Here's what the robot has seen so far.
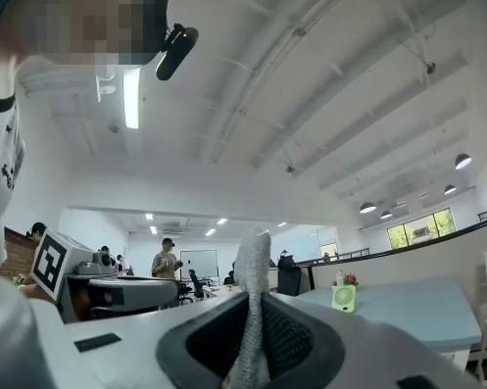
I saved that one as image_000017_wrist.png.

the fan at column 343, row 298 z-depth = 0.58 metres
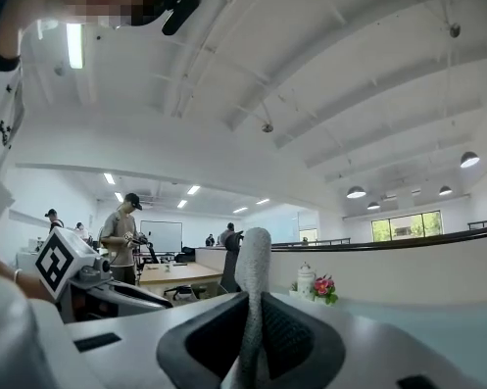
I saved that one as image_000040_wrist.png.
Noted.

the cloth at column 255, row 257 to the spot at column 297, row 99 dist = 3.38 metres
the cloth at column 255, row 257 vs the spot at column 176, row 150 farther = the spot at column 176, row 150
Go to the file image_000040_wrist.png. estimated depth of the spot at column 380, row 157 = 3.47 metres
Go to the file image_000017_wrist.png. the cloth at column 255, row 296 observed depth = 0.09 metres
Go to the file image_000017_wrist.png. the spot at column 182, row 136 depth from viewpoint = 2.80 metres
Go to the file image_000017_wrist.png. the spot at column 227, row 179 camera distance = 3.46 metres
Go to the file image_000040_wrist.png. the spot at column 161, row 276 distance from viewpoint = 1.15 metres
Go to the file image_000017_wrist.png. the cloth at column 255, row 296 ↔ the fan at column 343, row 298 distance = 0.88 metres
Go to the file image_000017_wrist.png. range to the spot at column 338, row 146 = 3.25 metres
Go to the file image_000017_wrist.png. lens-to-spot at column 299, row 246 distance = 5.18 metres
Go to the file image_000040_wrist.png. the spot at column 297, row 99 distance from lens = 2.65 metres
